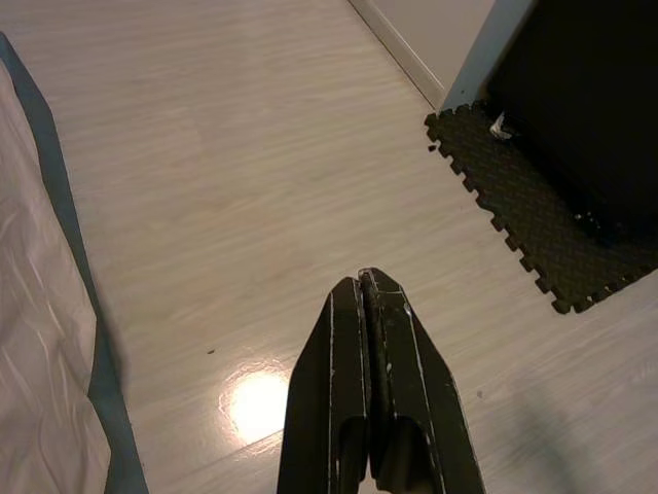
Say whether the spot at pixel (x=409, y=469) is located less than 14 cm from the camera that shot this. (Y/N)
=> Y.
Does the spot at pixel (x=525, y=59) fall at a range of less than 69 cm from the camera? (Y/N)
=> N.
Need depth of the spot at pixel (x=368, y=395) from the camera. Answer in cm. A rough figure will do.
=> Roughly 7 cm.
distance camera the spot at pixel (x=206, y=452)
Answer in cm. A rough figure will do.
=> Roughly 66 cm.
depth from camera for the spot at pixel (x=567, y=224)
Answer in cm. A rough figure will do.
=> Roughly 96 cm.
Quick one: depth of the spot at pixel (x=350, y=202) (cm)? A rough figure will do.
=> Roughly 93 cm.
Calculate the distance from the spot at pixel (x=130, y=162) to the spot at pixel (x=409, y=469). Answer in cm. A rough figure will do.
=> Roughly 97 cm.
